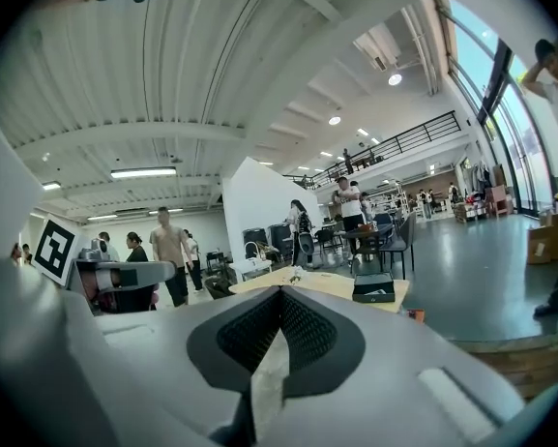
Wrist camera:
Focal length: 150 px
(1) Looking at this photo, is the surface at x=179, y=214 or the surface at x=374, y=296 farther from where the picture was taken?
Solution: The surface at x=179, y=214.
(2) Which has the lower depth value, the surface at x=237, y=92 or the surface at x=217, y=255?
Solution: The surface at x=237, y=92.
(3) ok so the surface at x=270, y=262 and the surface at x=290, y=188, which one is further away from the camera in this shot
Solution: The surface at x=290, y=188.
(4) How far are the surface at x=217, y=255 and the surface at x=307, y=109 from each other?
Solution: 6.80 m.
(5) How far does the surface at x=270, y=262 sit from the surface at x=179, y=214?
Solution: 4.69 m.
